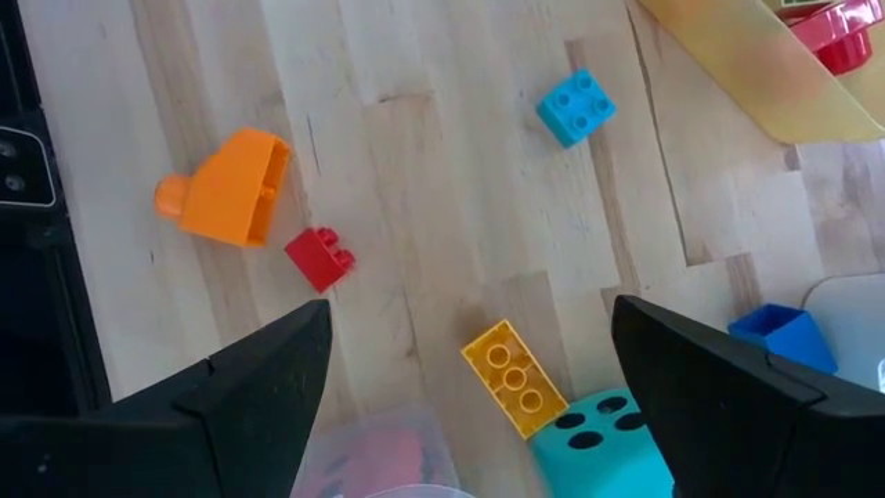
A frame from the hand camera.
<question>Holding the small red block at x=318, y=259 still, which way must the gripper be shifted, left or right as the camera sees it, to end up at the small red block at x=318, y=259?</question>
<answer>Left.</answer>
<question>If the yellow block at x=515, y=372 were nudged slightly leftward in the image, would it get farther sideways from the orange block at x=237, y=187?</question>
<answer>No.</answer>
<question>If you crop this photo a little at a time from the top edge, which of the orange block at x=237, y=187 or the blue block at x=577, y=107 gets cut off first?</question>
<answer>The blue block.</answer>
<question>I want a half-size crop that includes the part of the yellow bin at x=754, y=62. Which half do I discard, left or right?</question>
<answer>Left.</answer>
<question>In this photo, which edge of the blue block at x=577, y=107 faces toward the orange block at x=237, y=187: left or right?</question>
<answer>Left.</answer>
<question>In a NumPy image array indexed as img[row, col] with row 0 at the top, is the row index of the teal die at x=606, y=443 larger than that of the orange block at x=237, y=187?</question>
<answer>Yes.</answer>
